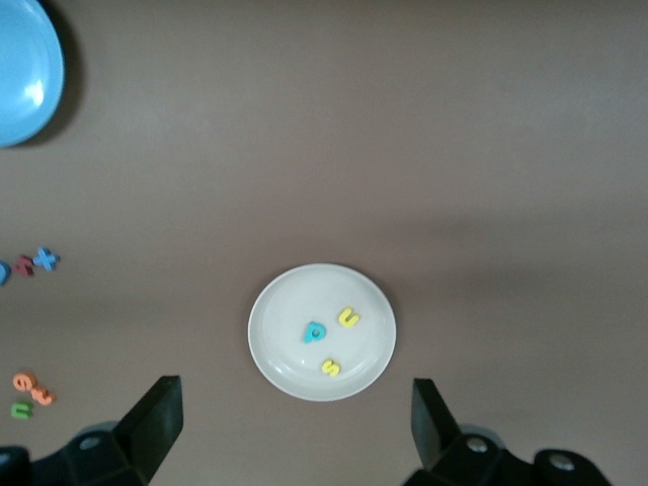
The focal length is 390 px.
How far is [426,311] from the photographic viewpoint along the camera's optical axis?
544 mm

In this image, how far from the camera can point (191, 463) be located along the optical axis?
1.967ft

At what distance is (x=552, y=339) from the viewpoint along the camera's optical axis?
55.2cm

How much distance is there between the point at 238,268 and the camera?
1.747ft

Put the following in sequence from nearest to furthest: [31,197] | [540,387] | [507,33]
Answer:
[507,33], [31,197], [540,387]

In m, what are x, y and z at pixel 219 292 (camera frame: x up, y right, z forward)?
(-0.065, -0.148, 0.540)

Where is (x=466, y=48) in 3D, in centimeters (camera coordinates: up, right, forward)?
(23.9, 17.0, 47.3)

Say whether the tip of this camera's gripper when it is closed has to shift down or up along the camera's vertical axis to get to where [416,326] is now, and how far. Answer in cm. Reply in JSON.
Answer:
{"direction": "down", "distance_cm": 5.5}

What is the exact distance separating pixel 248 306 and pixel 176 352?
12.8cm

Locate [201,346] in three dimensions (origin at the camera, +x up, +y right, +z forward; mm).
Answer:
(-146, -178, 557)

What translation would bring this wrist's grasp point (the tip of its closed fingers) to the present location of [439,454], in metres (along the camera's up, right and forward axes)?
(-0.001, 0.043, -0.052)

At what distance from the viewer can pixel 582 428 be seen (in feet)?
1.910

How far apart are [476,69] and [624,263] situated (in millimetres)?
332

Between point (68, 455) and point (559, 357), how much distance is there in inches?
24.35

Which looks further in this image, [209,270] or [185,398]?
[185,398]

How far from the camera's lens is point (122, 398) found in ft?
1.889

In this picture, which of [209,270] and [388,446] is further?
[388,446]

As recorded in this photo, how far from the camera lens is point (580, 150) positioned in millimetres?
498

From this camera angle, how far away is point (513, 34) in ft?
1.541

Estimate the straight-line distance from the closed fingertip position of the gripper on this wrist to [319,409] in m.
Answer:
0.454

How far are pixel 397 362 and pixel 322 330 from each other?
4.76 inches

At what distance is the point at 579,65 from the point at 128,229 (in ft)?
2.008

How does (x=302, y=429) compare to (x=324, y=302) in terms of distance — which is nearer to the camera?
(x=324, y=302)

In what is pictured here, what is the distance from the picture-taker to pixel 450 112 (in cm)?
48.9

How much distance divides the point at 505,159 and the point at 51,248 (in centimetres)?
61.6

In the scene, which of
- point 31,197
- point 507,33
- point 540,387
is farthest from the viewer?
point 540,387

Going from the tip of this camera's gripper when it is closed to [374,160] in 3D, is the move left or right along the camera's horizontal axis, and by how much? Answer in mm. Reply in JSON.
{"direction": "right", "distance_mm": 72}
